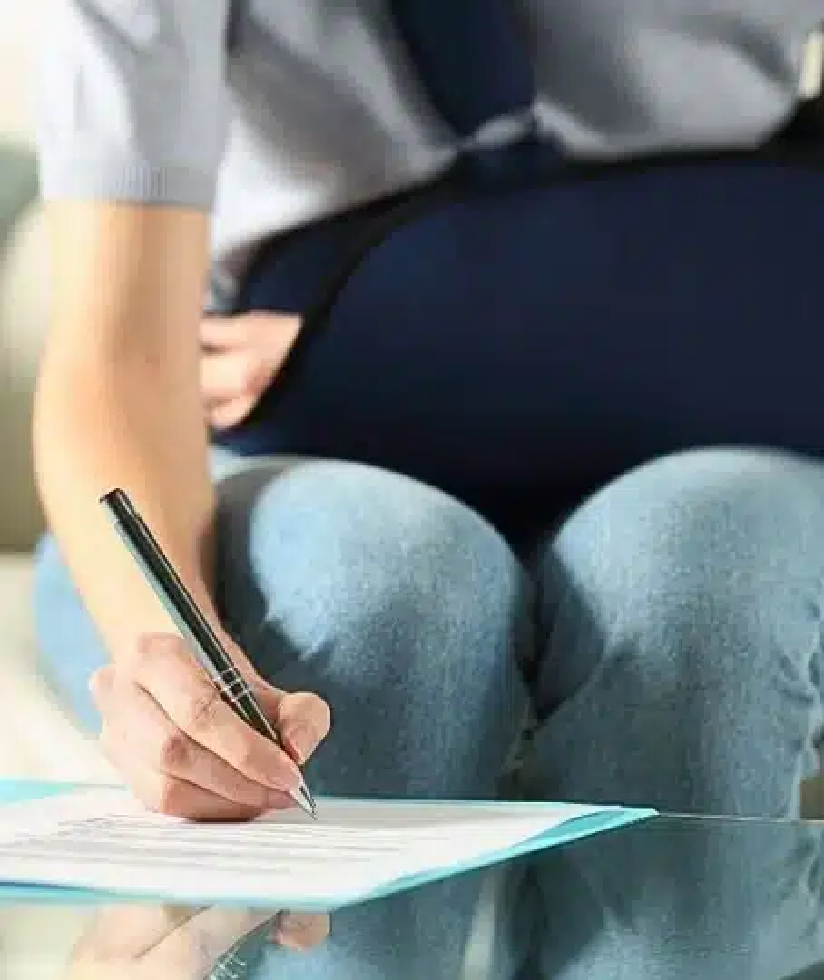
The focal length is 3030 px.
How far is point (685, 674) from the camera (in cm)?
109.8
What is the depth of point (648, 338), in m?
1.269
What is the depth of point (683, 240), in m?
1.276
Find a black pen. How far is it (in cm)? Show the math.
Position in the image: (195, 625)
Endpoints: (107, 494), (314, 817)
Size in the image = √((314 − 107)² + (817 − 494)²) = 384 px
Actual size ≈ 13.0 cm
Distance = focal length × actual size ÷ size in the image = 3030 × 13.0 ÷ 384 = 102.6 cm
